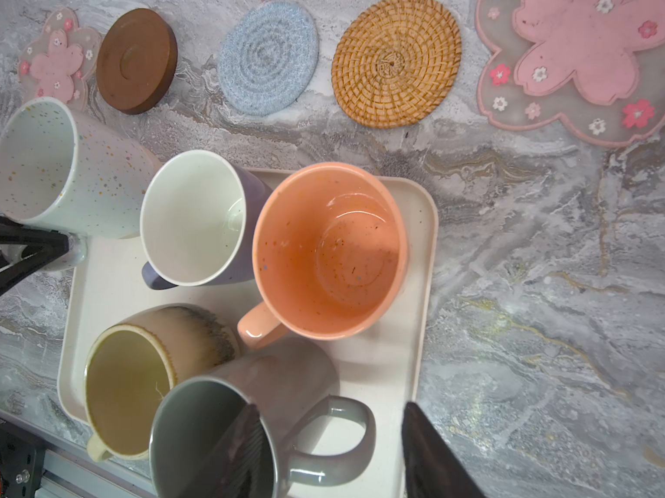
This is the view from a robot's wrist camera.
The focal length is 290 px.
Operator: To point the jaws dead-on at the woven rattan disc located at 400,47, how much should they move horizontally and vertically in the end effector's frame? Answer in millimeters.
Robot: Right by 64 millimeters / up by 121 millimeters
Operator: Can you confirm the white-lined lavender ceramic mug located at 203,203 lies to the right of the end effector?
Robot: No
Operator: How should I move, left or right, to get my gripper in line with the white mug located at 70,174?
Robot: Left
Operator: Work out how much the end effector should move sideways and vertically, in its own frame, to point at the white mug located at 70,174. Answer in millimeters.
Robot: Left by 176 millimeters / up by 42 millimeters
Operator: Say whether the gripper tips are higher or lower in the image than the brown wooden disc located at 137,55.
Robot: Lower
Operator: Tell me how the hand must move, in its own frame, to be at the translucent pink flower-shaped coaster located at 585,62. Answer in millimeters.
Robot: Right by 186 millimeters / up by 108 millimeters / forward by 181 millimeters
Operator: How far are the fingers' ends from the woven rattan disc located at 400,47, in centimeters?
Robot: 26.8 centimeters
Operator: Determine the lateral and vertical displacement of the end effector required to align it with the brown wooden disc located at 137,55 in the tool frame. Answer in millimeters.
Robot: Left by 212 millimeters / up by 126 millimeters
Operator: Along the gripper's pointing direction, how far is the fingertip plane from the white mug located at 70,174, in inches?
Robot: 5.7 inches
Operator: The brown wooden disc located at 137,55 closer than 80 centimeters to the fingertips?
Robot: Yes
